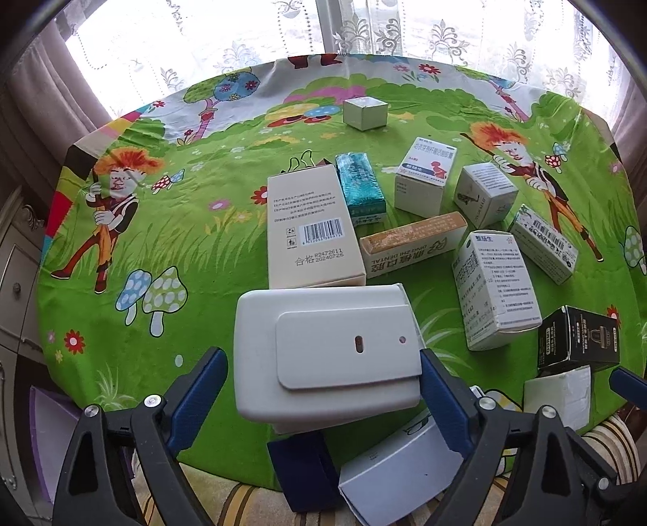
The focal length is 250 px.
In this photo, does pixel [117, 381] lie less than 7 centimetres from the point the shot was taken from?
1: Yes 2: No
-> 2
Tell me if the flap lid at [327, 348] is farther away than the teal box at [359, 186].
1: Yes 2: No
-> 2
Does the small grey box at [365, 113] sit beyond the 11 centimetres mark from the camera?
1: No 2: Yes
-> 2
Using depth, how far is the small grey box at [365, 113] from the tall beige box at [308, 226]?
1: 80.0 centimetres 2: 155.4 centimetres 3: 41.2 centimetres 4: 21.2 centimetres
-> 4
